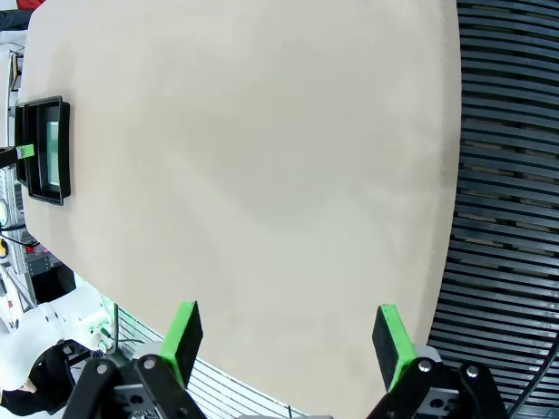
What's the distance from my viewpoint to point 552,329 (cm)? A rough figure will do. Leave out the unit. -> 17
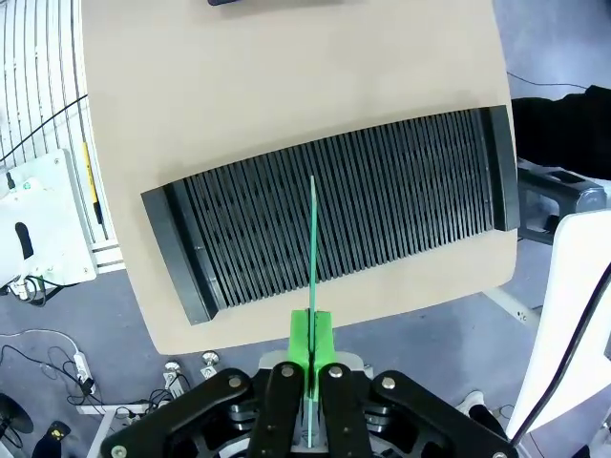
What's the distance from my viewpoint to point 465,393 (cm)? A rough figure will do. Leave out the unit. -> 181
